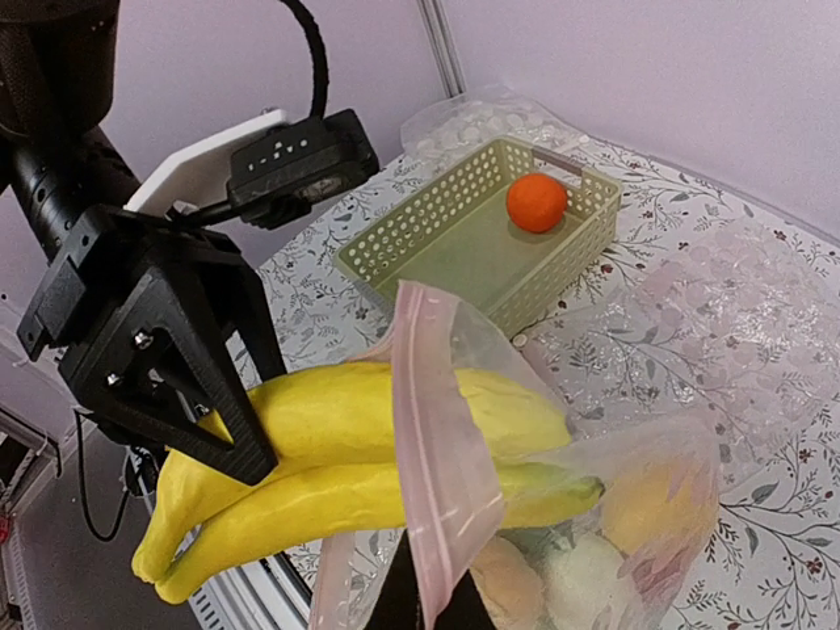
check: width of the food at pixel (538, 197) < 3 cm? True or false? false
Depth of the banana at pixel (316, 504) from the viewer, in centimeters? 15 cm
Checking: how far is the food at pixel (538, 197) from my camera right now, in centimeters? 51 cm
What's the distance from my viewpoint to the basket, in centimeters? 60 cm
